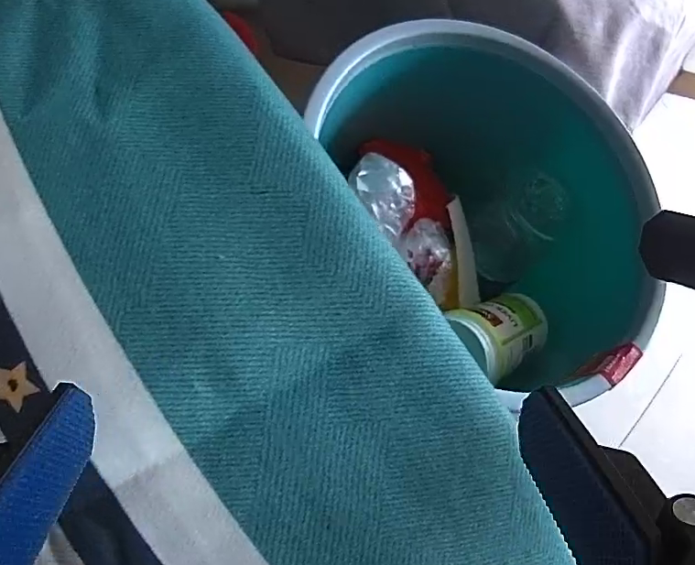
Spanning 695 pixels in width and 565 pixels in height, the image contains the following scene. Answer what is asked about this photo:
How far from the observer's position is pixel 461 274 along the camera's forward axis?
0.373 meters

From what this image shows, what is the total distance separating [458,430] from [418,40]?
233mm

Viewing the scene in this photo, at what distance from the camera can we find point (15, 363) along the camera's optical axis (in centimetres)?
15.1

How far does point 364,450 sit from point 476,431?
0.041m

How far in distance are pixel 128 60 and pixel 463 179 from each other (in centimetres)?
29.8

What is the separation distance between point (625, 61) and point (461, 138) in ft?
0.479

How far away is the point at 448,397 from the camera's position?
18.8 centimetres

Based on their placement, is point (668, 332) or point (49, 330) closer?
point (49, 330)

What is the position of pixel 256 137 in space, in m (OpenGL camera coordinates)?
(-0.032, 0.052, -0.197)

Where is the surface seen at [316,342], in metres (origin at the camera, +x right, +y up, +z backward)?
(-0.010, -0.019, -0.182)

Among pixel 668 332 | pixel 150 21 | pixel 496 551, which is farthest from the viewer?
pixel 668 332

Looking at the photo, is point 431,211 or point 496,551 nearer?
point 496,551

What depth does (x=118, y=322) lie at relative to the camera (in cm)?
16.5

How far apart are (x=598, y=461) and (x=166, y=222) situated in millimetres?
147

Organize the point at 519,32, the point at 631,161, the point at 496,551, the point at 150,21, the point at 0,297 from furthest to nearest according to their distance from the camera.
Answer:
the point at 519,32, the point at 631,161, the point at 150,21, the point at 496,551, the point at 0,297

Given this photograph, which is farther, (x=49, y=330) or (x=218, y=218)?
(x=218, y=218)

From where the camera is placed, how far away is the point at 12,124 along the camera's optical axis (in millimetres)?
172

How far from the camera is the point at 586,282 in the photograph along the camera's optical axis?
14.12 inches

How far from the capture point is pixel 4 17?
0.183m

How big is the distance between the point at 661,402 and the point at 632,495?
88.3 cm

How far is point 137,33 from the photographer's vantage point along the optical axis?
19.7 cm

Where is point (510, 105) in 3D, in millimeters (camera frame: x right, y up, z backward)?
(115, 121, -368)

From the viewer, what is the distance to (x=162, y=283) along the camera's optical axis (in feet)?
0.565
